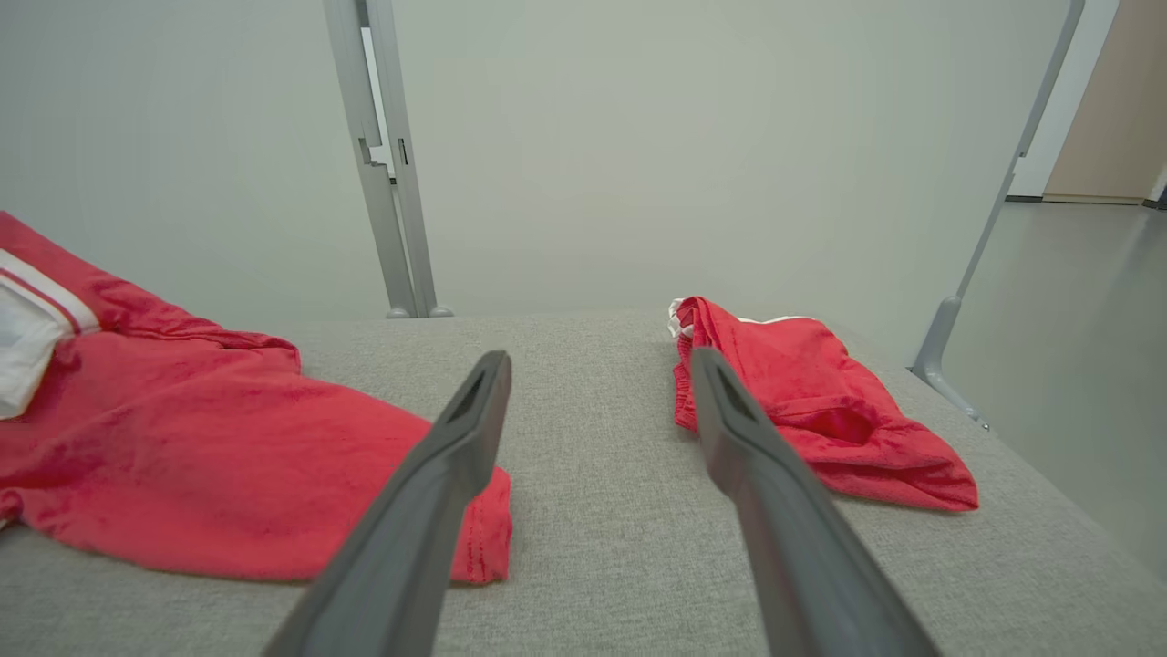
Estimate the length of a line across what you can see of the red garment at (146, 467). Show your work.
Actual size: about 14.2 cm
Edges: (108, 553), (213, 323)
Size in the image = sqrt((213 - 108)^2 + (553 - 323)^2) = 253 px
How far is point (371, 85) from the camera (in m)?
0.60
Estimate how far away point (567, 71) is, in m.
0.61
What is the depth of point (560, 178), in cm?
67.2
